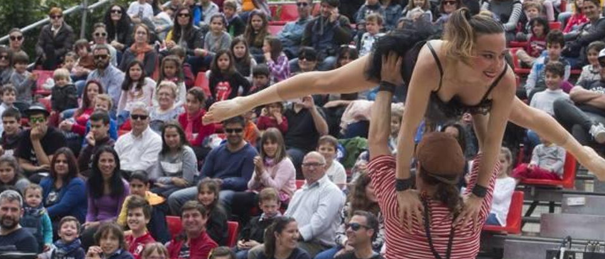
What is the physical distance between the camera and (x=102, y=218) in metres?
11.6

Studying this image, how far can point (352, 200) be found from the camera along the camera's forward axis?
33.1ft

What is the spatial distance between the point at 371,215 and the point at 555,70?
119 inches

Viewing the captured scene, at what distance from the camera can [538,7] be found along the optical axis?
1454 cm

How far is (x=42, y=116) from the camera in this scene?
42.9ft

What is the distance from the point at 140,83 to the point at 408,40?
347 inches

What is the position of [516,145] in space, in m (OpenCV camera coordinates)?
(1.81, 0.13, 11.52)

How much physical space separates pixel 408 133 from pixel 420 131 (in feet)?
15.4

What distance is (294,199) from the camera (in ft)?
35.0

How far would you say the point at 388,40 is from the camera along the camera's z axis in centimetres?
531

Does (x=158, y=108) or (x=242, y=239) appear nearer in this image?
(x=242, y=239)

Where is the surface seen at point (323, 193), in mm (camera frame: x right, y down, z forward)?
(160, 493, 10489)

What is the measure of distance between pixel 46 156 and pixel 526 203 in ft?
15.1

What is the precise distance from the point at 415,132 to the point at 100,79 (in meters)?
10.0

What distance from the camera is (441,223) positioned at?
4754 millimetres

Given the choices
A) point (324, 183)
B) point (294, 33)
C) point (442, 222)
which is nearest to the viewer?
point (442, 222)

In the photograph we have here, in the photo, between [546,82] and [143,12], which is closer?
[546,82]

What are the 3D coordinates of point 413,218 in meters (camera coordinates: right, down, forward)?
(0.39, 0.31, 4.72)

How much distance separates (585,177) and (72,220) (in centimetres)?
426

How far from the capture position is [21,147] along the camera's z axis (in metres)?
13.1

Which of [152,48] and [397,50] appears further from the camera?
[152,48]

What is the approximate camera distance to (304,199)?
10.6 meters

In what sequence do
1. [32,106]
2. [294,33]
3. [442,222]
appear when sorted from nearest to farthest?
[442,222]
[32,106]
[294,33]
